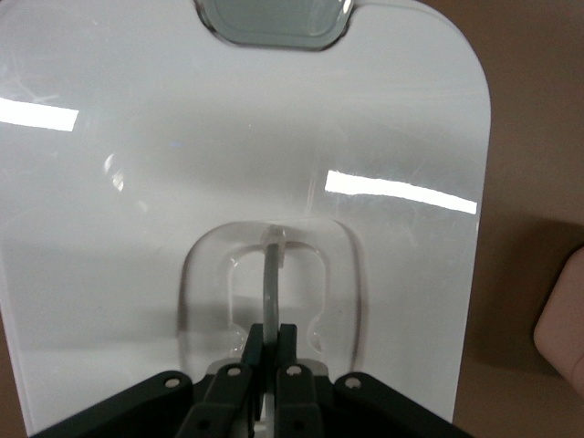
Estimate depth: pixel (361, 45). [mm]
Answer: 154
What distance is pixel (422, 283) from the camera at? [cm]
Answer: 19.8
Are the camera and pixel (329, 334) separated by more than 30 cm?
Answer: Nope
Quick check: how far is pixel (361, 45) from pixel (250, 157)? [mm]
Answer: 69
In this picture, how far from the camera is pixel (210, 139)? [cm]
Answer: 15.0
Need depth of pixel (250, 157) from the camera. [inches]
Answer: 6.1
